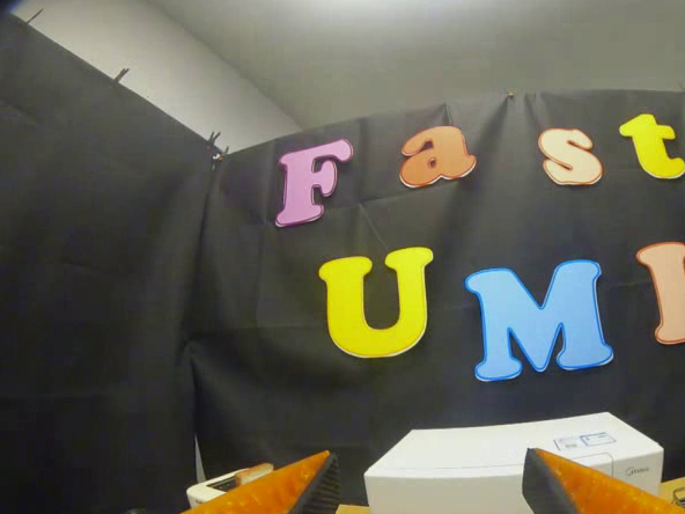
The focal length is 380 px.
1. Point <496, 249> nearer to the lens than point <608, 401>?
No
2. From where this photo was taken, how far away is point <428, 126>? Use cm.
114.6 cm
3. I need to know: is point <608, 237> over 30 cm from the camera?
Yes
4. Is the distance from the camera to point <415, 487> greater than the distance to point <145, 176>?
No
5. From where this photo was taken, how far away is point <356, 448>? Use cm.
80.7 cm
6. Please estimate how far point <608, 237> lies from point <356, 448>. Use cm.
88.1 cm
